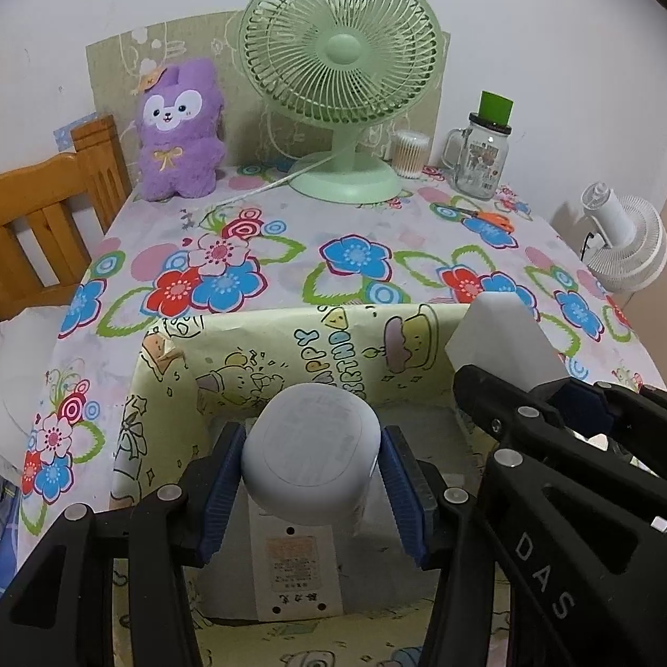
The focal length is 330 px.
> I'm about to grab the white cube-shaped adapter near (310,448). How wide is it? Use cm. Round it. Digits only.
4
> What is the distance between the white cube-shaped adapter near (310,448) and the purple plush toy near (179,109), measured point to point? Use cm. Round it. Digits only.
46
